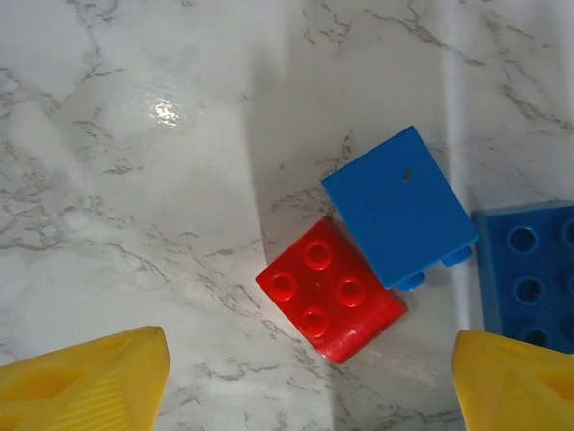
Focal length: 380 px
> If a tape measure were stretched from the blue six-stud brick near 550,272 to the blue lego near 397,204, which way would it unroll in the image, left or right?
left
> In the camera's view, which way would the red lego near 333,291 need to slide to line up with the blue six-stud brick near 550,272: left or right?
right
